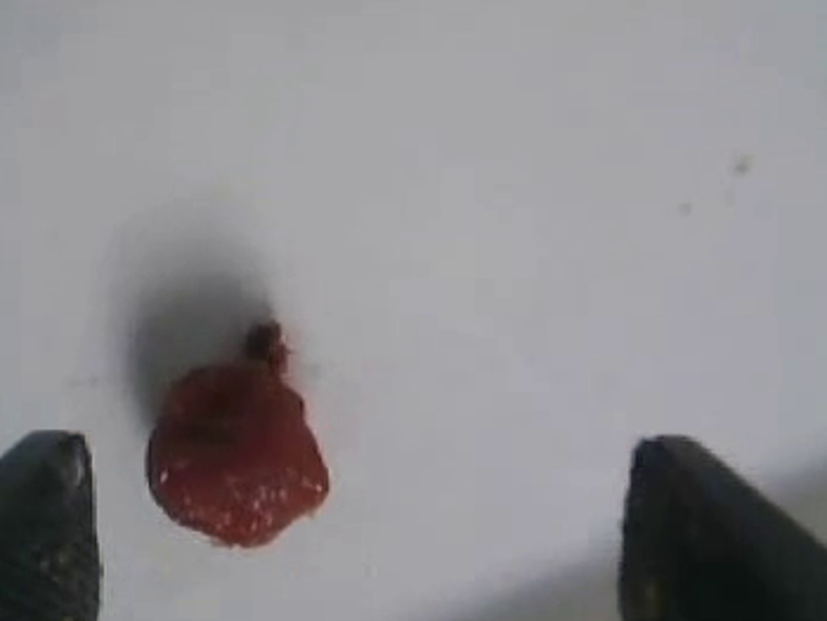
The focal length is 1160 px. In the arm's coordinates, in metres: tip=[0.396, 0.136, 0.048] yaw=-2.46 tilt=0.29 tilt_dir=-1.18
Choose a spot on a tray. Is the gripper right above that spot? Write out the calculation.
Tray: pixel (74, 22)
Where the gripper would land: (311, 362)
Offset right in the picture ≈ -0.037 m
Offset up in the picture ≈ 0.053 m
Picture right, in the arm's axes = (cos(yaw), sin(yaw)) = (cos(-2.46), sin(-2.46)) = (-0.777, -0.630)
Picture up, in the arm's axes = (-sin(yaw), cos(yaw)) = (0.630, -0.777)
Move = offset right × picture right + offset up × picture up = -0.037 × (-0.777, -0.630) + 0.053 × (0.630, -0.777) = (0.062, -0.018) m
Target = tip + move = (0.396, 0.136) + (0.062, -0.018) = (0.458, 0.118) m
Distance to move = √(0.062² + (-0.018)²) = 0.065 m
Lined up (within 0.02 m)? 0.065 ≥ 0.02, so no
